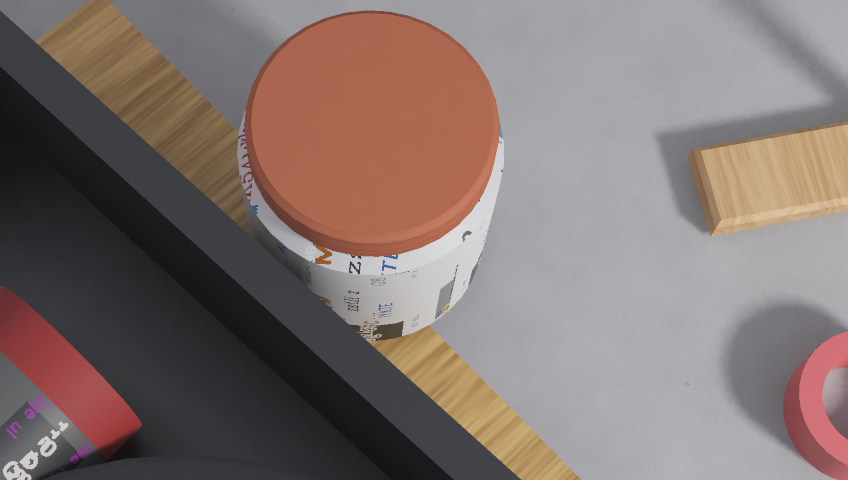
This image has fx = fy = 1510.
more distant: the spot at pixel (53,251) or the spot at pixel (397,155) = spot at pixel (53,251)
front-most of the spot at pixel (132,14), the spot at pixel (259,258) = spot at pixel (259,258)
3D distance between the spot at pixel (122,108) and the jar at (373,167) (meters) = 0.142
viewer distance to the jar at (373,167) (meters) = 0.424
